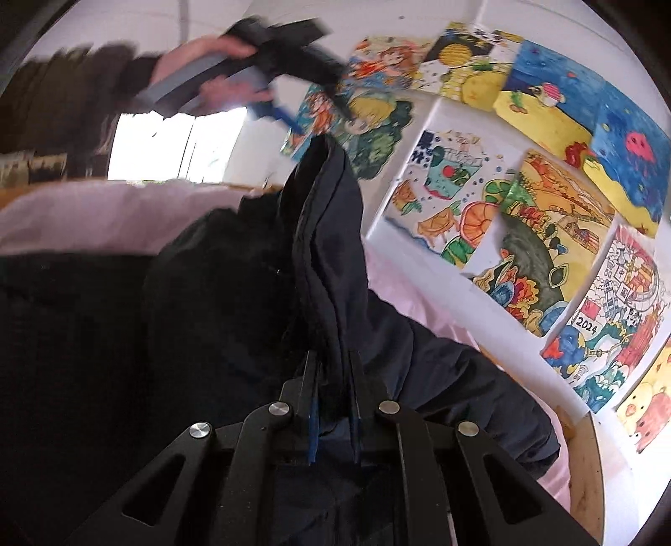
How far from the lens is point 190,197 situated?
379mm

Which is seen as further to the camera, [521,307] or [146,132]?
[146,132]

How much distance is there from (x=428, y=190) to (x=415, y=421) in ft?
2.041

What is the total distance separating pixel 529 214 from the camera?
1.397ft

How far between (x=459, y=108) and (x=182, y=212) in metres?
0.678

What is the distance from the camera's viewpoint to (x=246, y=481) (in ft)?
0.150

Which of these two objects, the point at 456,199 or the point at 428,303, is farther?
the point at 456,199

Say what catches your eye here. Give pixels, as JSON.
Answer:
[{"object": "dark sleeve", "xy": [76, 80]}, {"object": "jacket", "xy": [327, 235]}, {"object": "bright window", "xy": [176, 147]}]

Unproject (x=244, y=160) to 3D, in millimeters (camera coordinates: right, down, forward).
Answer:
(-430, -647, 1099)

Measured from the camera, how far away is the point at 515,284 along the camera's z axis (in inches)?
18.48

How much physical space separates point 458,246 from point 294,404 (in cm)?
57.4

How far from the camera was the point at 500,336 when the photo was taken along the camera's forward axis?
1.623 feet

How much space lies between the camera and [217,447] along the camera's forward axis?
0.199 feet

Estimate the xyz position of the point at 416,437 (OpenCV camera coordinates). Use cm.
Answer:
(2.4, 4.0, 6.1)

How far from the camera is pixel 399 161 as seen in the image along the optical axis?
61.5cm

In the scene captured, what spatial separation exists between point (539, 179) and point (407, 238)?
37.7 centimetres

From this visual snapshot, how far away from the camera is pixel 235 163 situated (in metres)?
1.165

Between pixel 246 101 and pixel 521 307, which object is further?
pixel 521 307
